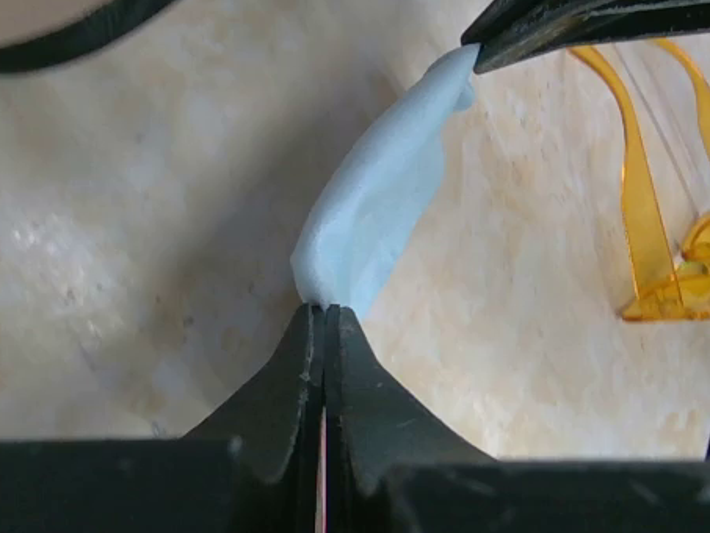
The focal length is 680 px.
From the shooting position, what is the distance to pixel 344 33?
23.2 centimetres

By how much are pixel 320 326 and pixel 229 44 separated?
10.6 cm

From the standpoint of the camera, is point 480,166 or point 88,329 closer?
point 88,329

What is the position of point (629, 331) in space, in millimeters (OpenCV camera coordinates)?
(135, 32, 343)

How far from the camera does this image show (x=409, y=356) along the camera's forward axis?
233 mm

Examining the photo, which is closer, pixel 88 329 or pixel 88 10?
pixel 88 10

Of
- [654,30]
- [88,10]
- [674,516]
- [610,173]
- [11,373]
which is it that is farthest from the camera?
[610,173]

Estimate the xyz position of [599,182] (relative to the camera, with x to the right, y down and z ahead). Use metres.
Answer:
(0.122, -0.042, 0.343)

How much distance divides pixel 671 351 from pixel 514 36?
246 mm

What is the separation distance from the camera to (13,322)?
5.79 inches

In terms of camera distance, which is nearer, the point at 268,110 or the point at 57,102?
the point at 57,102

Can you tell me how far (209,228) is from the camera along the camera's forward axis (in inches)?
7.28

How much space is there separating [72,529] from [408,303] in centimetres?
20.7

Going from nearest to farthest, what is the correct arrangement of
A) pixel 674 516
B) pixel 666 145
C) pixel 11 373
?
pixel 674 516 → pixel 11 373 → pixel 666 145

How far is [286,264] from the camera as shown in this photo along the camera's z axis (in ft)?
0.661

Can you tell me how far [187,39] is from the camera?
0.188 m

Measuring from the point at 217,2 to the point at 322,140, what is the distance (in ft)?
0.174

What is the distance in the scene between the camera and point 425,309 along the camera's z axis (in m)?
0.241

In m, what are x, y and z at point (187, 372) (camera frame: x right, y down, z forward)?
(-0.044, 0.027, 0.175)

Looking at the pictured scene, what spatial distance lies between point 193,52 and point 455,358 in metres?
0.138

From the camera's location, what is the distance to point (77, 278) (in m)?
0.158

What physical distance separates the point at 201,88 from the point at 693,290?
0.256m

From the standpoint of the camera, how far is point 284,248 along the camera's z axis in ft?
0.663
